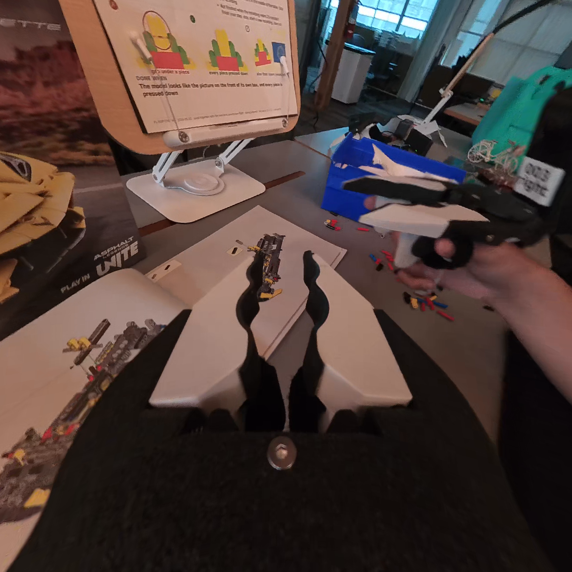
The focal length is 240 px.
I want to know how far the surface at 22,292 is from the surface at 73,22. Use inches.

Roughly 9.6 inches

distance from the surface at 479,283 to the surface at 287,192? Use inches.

Roughly 15.7 inches

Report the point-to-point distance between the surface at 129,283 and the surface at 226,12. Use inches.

Roughly 14.1 inches

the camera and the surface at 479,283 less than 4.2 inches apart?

Nope

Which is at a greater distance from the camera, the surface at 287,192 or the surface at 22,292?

The surface at 287,192

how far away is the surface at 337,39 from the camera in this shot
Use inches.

Roughly 129.8 inches

